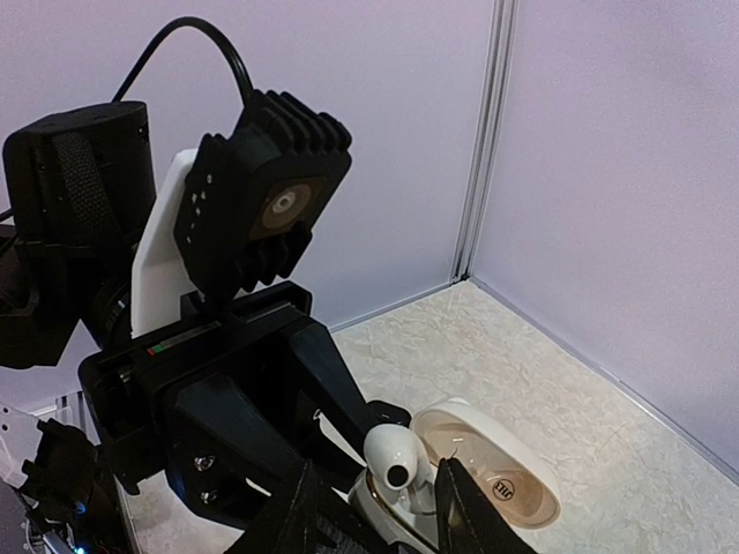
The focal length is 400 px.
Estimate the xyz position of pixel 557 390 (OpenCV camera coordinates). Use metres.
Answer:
(0.293, 0.181, 0.556)

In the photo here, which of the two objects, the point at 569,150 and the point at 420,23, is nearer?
the point at 420,23

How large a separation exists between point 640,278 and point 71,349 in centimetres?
86.1

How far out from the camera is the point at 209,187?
0.278ft

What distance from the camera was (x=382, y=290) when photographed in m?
0.748

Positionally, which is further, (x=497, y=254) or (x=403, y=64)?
(x=497, y=254)

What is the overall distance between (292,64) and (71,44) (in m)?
0.270

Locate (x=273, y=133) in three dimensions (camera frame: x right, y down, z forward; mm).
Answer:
(-21, -31, 80)

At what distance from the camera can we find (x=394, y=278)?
2.455 feet

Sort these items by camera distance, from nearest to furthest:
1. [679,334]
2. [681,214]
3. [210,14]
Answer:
[210,14] → [681,214] → [679,334]

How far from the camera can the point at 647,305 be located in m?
0.519

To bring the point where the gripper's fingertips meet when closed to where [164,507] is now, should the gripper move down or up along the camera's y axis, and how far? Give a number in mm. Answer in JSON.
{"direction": "down", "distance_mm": 217}

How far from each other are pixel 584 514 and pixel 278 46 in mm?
690

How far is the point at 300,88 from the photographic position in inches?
18.20

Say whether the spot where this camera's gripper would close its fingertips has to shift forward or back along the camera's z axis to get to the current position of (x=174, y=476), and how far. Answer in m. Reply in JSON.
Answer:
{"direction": "forward", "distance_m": 0.020}

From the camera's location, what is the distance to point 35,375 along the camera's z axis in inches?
16.49

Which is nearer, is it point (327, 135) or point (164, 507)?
point (327, 135)

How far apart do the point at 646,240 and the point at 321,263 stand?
1.691ft

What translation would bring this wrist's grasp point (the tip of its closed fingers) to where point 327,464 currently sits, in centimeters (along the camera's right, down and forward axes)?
(-1.9, 2.3, 5.1)

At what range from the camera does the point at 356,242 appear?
651 millimetres

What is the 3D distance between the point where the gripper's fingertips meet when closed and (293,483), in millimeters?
24

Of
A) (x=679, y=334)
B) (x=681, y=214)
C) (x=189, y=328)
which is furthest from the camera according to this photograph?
(x=679, y=334)

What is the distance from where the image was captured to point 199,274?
0.099m

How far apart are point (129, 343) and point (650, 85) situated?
2.101 feet

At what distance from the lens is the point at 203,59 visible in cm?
37.3

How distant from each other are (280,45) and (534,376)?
23.67 inches

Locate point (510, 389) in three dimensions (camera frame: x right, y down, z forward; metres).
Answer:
(0.213, 0.173, 0.557)
